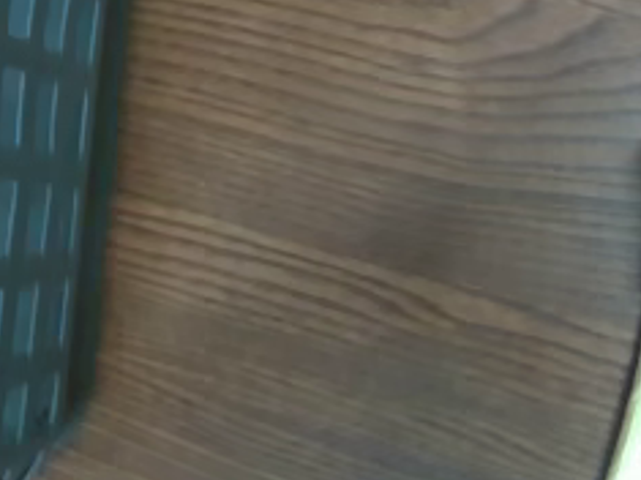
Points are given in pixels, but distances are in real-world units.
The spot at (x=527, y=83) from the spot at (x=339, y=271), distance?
11.0 cm.

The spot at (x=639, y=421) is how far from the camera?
33.0 cm.

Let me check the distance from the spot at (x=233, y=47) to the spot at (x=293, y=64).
2.8 cm.

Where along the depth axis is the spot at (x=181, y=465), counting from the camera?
39.7 cm.

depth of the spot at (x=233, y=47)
39.0 cm.

